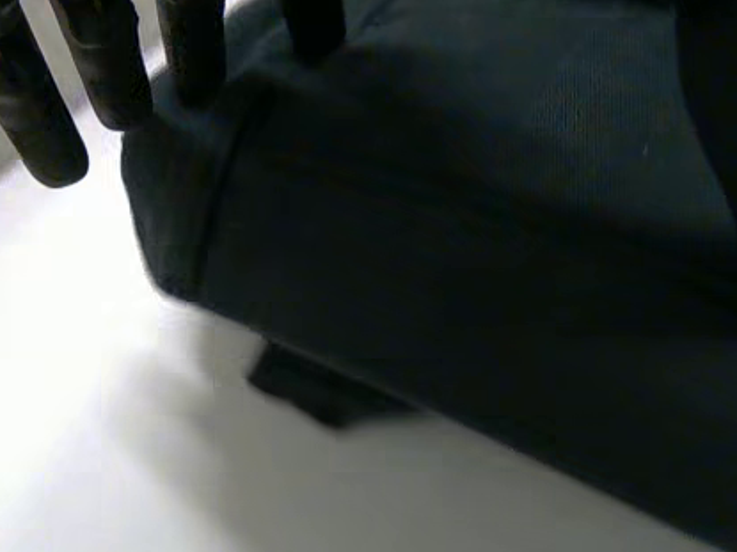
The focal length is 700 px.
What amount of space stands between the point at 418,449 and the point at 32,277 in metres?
0.27

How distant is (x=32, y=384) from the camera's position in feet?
0.88

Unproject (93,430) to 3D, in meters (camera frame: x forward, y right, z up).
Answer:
(0.226, -0.093, -0.052)

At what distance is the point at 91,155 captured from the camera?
480mm

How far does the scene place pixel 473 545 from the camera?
0.14 meters

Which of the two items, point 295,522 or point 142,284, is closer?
point 295,522

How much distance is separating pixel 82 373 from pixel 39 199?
9.80 inches

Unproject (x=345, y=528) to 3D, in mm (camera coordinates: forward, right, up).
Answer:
(156, -5, -58)

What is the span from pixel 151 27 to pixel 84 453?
0.52 meters

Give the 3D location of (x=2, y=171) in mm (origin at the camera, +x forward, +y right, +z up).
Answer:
(578, -308, 88)

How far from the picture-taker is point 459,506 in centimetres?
14.9

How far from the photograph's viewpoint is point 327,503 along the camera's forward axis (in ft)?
0.54

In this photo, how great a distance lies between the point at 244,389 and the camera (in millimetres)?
209

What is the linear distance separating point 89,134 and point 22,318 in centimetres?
24.8

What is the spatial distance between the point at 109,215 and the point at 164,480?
0.21 m

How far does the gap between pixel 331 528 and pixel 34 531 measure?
104 mm

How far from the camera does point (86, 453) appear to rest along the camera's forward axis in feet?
0.72

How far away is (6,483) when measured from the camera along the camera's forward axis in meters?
0.23

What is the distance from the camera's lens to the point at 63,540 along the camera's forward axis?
0.19 metres
